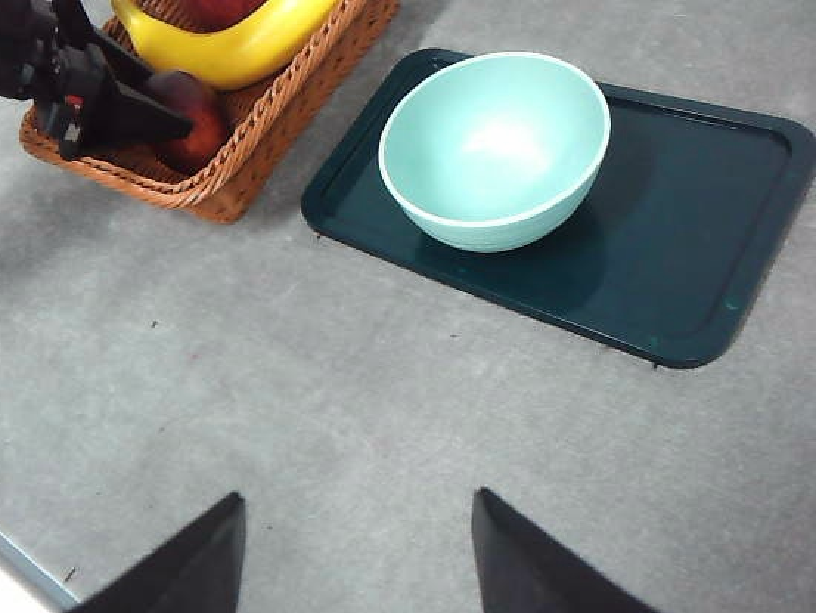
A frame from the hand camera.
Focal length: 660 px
<question>If the dark tray at x=654, y=272 were nudged toward the picture's centre line, which way would it travel, left or right?</question>
<answer>left</answer>
<question>To bring the dark tray at x=654, y=272 to the middle of the view, should the image content be dragged left or right?</question>
<answer>left</answer>
